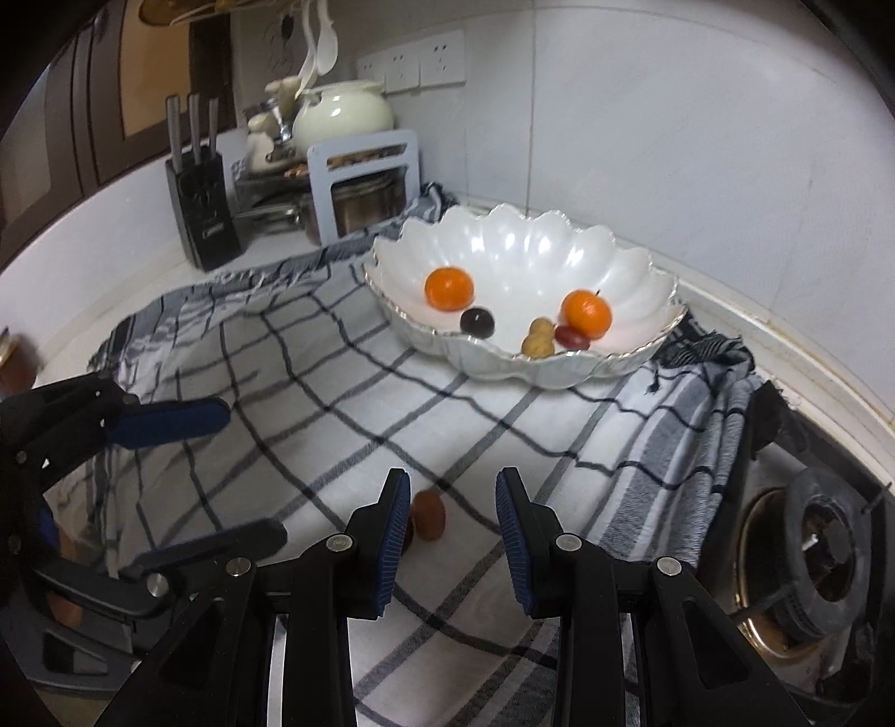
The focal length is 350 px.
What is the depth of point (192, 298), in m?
0.38
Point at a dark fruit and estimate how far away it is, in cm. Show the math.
Position in the image: (477, 323)
Opposite edges: (460, 321), (494, 324)
Apparent size = sqrt((494 - 460)^2 + (324 - 321)^2) = 34 px
True size: about 2.9 cm
Distance from the camera = focal length * true size / apparent size = 350 * 2.9 / 34 = 29.9 cm
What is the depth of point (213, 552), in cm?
7.4
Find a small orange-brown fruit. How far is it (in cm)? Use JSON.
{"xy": [429, 514], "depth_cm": 17.8}
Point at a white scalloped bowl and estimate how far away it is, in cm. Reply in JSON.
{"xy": [643, 268], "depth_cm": 30.5}
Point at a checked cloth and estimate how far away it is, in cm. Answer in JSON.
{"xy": [335, 381], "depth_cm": 27.1}
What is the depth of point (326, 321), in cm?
33.4
